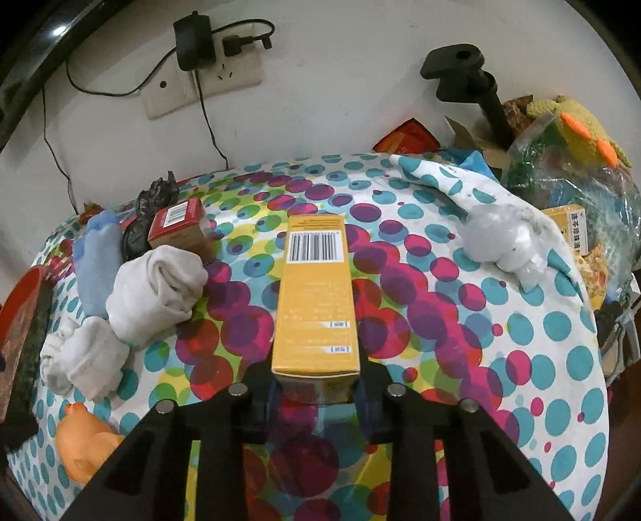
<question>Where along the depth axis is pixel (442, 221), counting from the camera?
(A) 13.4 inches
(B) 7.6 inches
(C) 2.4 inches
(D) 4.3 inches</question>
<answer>B</answer>
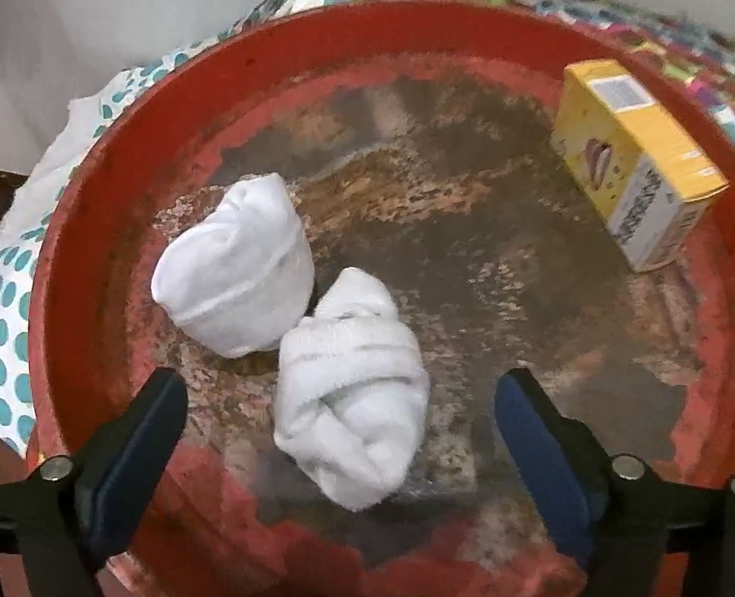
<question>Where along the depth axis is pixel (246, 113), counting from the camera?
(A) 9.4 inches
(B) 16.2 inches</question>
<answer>A</answer>
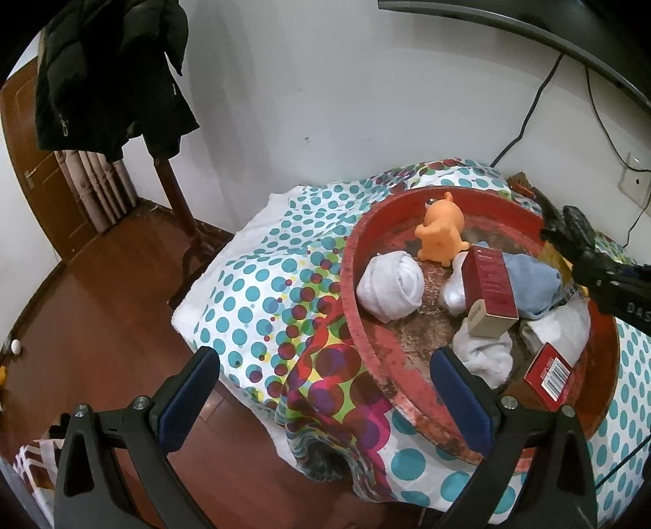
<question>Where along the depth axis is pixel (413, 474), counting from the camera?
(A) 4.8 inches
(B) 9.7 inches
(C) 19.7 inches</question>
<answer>A</answer>
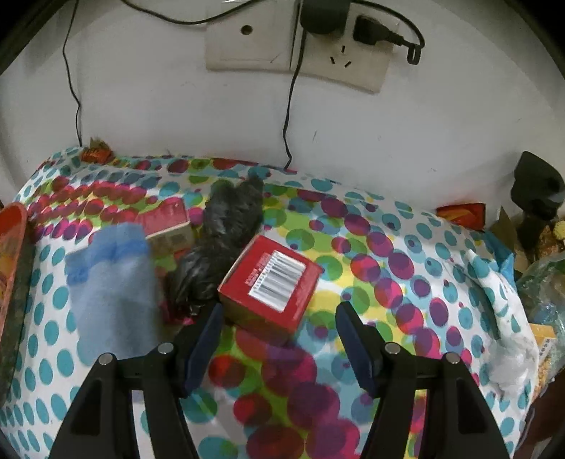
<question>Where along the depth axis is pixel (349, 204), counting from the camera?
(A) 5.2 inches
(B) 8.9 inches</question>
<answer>B</answer>
